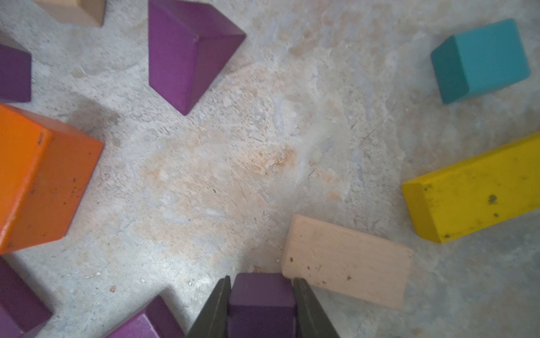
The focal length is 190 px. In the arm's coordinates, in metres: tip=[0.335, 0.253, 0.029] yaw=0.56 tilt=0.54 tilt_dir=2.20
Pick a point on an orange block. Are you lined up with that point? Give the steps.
Orange block: pixel (49, 155)
Going straight down, the gripper lands at: (265, 282)
Error right in the image: about -0.099 m
Error up in the image: about 0.057 m
Image right, in the arm's axes = (cos(yaw), sin(yaw)) = (cos(0.56), sin(0.56)) = (0.847, 0.531)
Image up, in the arm's axes = (-sin(yaw), cos(yaw)) = (-0.531, 0.847)
Move = error right * image right + error up * image up = -0.099 * (0.847, 0.531) + 0.057 * (-0.531, 0.847) = (-0.114, -0.004) m
Target = tip + move = (0.335, 0.253) + (-0.114, -0.004) = (0.221, 0.249) m
Distance to move = sqrt((-0.114)^2 + (-0.004)^2) = 0.114 m
Lined up (within 0.02 m)? 0.114 >= 0.02, so no
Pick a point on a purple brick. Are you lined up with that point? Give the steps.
Purple brick: pixel (195, 39)
Going straight down, the gripper lands at: (265, 282)
Error right in the image: about -0.031 m
Error up in the image: about 0.105 m
Image right, in the arm's axes = (cos(yaw), sin(yaw)) = (cos(0.56), sin(0.56)) = (0.847, 0.531)
Image up, in the arm's axes = (-sin(yaw), cos(yaw)) = (-0.531, 0.847)
Move = error right * image right + error up * image up = -0.031 * (0.847, 0.531) + 0.105 * (-0.531, 0.847) = (-0.082, 0.072) m
Target = tip + move = (0.335, 0.253) + (-0.082, 0.072) = (0.253, 0.325) m
Distance to move = sqrt((-0.082)^2 + 0.072^2) = 0.109 m
Lined up (within 0.02 m)? 0.109 >= 0.02, so no
